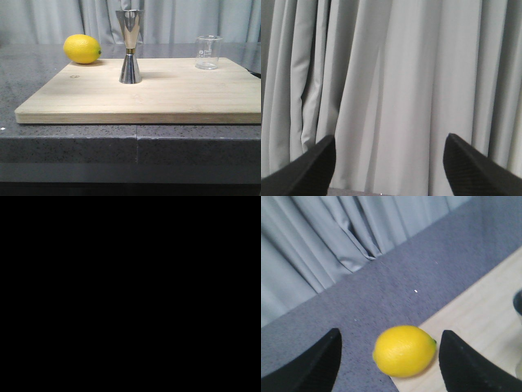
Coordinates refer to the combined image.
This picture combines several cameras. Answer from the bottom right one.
the lemon at (404, 350) est. width ... 3.3 inches
